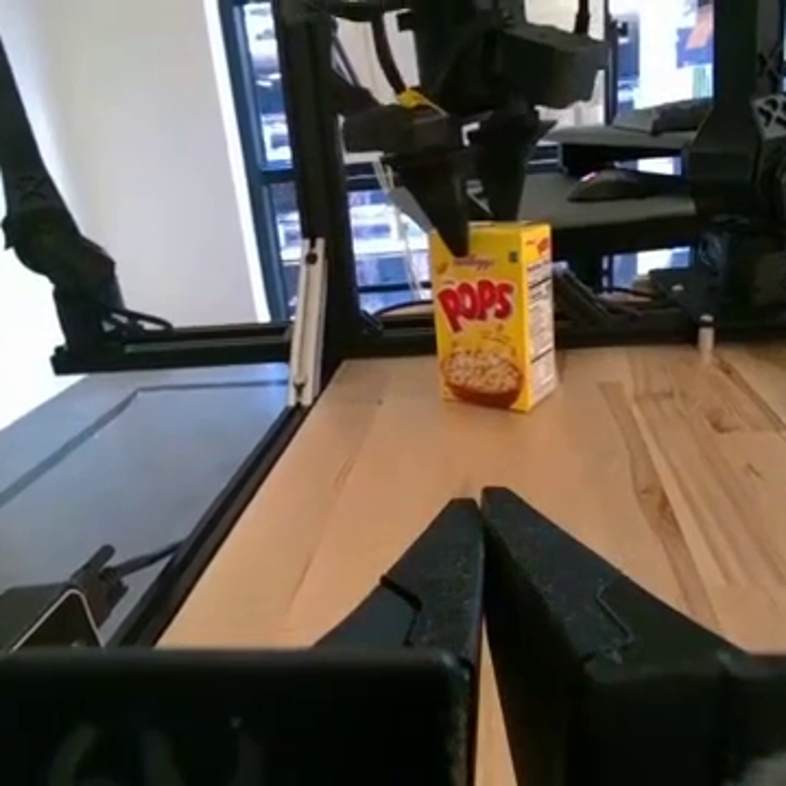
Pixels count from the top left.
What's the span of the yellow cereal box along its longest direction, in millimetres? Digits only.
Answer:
127
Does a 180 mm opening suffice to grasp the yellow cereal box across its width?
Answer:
yes
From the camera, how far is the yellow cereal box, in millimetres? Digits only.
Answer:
475
